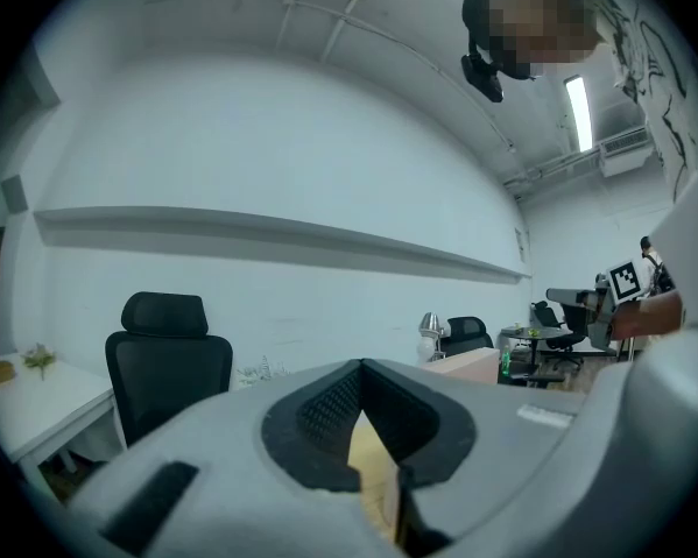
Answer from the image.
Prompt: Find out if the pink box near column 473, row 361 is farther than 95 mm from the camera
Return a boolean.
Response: True

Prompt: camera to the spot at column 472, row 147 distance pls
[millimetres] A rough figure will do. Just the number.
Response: 1674

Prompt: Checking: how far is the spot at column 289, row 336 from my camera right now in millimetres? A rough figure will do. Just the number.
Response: 761

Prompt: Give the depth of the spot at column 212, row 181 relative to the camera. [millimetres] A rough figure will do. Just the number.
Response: 551

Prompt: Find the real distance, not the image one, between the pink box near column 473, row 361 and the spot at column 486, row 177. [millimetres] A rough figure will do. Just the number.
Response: 2701

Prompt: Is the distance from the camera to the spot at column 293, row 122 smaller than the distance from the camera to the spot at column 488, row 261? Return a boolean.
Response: True

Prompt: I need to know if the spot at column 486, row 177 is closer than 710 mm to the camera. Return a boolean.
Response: False

